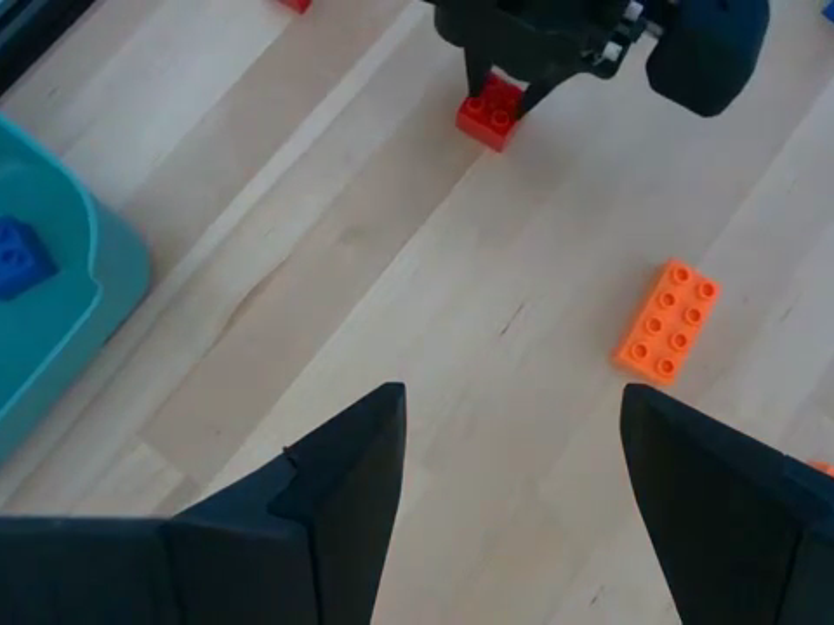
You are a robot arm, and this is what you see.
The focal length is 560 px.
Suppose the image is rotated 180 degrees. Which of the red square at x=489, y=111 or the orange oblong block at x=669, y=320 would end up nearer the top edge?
The orange oblong block
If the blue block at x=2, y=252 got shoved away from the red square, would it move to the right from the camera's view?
No
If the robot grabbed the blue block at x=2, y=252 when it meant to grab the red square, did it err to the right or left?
Left
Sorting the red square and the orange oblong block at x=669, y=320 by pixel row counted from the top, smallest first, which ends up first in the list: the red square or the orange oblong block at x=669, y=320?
The red square
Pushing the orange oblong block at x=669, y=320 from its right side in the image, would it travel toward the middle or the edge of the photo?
The middle
